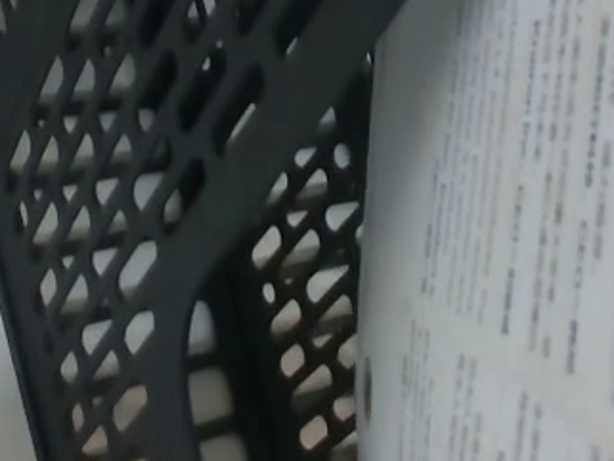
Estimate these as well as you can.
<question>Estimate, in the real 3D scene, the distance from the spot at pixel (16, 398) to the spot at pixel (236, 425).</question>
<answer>7.7 cm</answer>
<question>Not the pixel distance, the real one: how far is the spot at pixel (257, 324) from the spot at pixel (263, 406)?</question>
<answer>2.9 cm</answer>
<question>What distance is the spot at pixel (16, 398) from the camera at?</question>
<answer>39.7 cm</answer>
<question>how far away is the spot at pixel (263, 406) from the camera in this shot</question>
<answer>40.5 cm</answer>
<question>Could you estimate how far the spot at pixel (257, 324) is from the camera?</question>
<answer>40.6 cm</answer>
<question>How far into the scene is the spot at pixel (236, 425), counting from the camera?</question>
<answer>40.3 cm</answer>
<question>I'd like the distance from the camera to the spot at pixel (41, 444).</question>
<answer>37.8 cm</answer>
